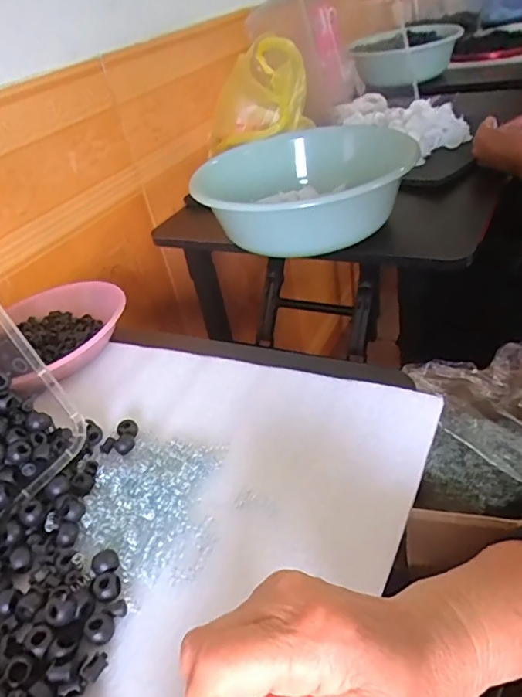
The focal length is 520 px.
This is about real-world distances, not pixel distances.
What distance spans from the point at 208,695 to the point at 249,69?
878 millimetres

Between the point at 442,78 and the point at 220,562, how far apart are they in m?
1.32

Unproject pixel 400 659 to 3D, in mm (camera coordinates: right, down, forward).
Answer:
(54, 119, 201)

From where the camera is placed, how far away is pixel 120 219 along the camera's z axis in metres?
0.79

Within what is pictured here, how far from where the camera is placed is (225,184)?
72.3cm

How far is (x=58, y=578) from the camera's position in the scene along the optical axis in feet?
1.14

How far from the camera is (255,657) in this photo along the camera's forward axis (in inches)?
7.80

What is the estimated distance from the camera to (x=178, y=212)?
0.91 meters

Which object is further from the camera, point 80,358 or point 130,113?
point 130,113

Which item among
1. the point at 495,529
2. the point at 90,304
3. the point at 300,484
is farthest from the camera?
the point at 90,304

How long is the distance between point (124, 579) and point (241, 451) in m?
0.12

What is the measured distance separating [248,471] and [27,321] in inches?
15.30

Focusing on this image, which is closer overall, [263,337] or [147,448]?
[147,448]

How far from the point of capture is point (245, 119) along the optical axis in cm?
87.0

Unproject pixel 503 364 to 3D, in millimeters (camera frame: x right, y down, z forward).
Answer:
(304, 20, 654)

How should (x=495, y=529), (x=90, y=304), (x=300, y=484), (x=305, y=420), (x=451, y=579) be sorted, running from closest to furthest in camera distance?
(x=451, y=579) → (x=300, y=484) → (x=305, y=420) → (x=495, y=529) → (x=90, y=304)

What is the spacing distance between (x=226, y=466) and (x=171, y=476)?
43mm

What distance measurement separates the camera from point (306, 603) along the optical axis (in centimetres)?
20.6

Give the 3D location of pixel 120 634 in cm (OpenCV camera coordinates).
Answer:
(-8.5, 17.2, 31.5)

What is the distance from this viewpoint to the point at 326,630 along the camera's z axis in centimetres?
19.7

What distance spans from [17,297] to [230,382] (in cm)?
33.2

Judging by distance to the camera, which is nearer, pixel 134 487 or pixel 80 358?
pixel 134 487

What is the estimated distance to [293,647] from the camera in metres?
0.20
